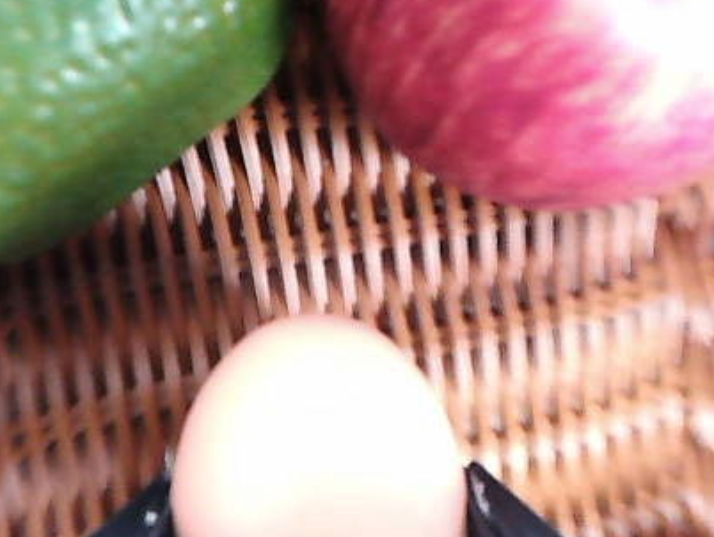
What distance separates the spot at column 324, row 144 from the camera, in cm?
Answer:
~14.7cm
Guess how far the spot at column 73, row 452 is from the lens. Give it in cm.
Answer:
~14.4cm
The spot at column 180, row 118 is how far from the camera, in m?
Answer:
~0.105m
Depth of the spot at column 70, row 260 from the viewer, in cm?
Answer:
~14.1cm
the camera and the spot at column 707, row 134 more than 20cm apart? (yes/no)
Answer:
no
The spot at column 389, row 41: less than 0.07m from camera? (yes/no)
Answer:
no
